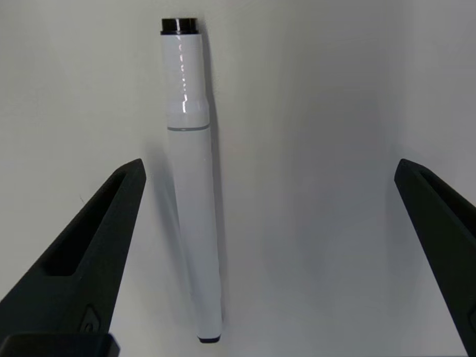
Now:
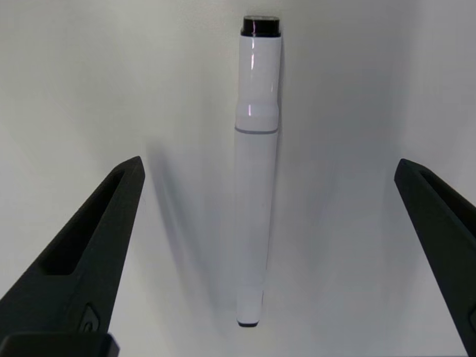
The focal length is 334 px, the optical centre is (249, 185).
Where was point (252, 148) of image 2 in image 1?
[185, 145]
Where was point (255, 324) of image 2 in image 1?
[216, 339]
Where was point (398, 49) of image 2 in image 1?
[319, 38]
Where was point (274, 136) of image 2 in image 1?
[207, 133]
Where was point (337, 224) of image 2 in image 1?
[289, 225]
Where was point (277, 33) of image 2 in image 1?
[195, 30]
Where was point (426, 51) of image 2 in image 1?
[347, 38]
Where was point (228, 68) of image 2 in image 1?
[155, 67]
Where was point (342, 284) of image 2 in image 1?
[306, 293]
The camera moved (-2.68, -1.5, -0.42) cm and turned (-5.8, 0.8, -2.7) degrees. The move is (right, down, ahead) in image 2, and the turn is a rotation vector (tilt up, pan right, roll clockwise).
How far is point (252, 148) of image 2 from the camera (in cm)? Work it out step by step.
Match in image 1: (185, 145)
Lens distortion: small
With the camera's turn undone = (185, 145) rotated by (5.8, -0.8, 2.7) degrees = (182, 107)
Disparity in x = 182 - 252 = -70 px
Pixels from centre = 182 - 249 = -67 px
Depth = (focal length · move right - pixels from centre · move ahead) / disparity = (334 · (-2.68) - (-67) · (-0.42)) / (-70) = (-895.12 - 28.14) / (-70) = -923.26 / (-70) = 13.2 cm
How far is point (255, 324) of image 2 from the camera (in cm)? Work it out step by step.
Match in image 1: (216, 339)
Lens distortion: small
With the camera's turn undone = (216, 339) rotated by (5.8, -0.8, 2.7) degrees = (207, 298)
Disparity in x = 207 - 255 = -48 px
Pixels from centre = 207 - 249 = -42 px
Depth = (focal length · move right - pixels from centre · move ahead) / disparity = (334 · (-2.68) - (-42) · (-0.42)) / (-48) = (-895.12 - 17.64) / (-48) = -912.76 / (-48) = 19.0 cm
